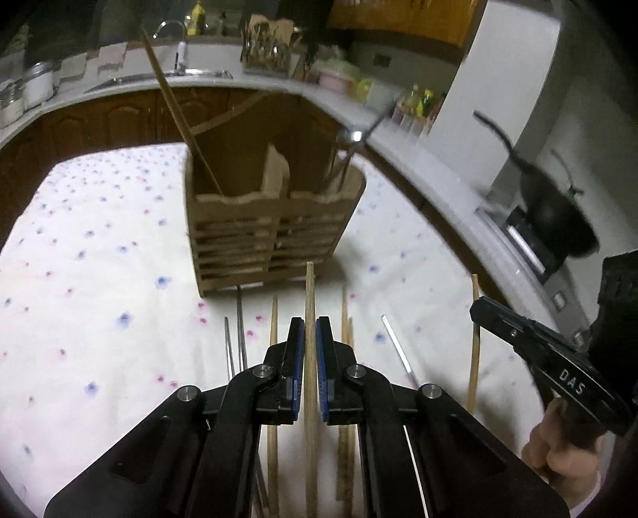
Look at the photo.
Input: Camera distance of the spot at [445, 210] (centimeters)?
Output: 45.2 cm
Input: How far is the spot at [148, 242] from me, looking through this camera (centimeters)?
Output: 25.2 cm
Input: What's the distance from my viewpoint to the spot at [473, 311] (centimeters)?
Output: 14.6 cm
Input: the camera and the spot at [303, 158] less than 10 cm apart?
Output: no
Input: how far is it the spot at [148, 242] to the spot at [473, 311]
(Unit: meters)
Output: 0.335 m
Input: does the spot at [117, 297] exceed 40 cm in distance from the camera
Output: no
